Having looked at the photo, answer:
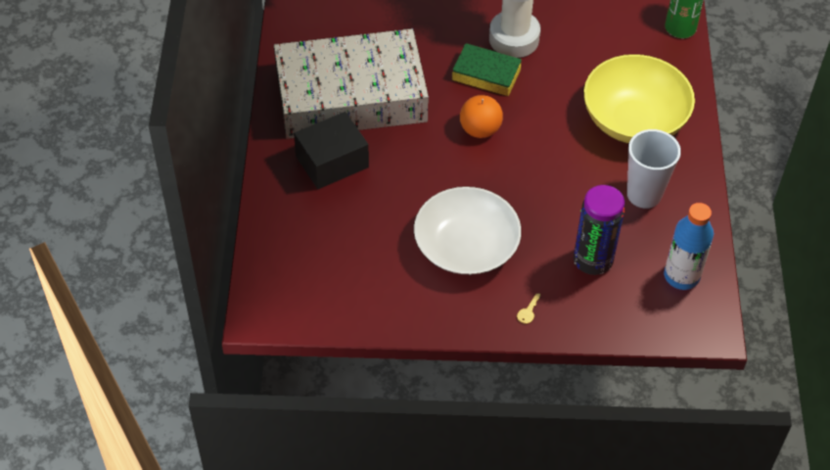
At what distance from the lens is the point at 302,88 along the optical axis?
2.298 m

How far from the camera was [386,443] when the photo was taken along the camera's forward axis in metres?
1.941

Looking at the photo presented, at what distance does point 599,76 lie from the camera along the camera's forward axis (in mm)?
2352

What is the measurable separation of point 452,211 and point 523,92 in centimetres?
27.6

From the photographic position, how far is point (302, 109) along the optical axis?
7.460 ft

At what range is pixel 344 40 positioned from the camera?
2.359m

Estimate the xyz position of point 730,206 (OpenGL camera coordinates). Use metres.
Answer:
(0.654, 0.060, -3.043)

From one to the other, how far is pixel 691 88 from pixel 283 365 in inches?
38.29

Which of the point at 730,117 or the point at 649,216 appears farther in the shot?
the point at 730,117

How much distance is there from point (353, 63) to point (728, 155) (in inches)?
43.49

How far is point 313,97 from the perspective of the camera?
7.507 ft

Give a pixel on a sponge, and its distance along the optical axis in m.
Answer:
(486, 70), 2.373 m

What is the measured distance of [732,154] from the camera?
122.98 inches

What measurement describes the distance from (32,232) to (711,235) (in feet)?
4.923

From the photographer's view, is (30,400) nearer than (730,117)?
Yes

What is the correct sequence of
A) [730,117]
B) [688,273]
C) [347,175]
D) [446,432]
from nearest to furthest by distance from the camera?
[446,432] < [688,273] < [347,175] < [730,117]

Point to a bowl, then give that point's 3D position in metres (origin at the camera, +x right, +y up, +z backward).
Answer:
(467,230), at (0.079, 0.007, -2.213)

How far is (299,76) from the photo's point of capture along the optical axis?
2.313 metres

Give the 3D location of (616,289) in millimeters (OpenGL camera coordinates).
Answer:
(296, -80, -2159)
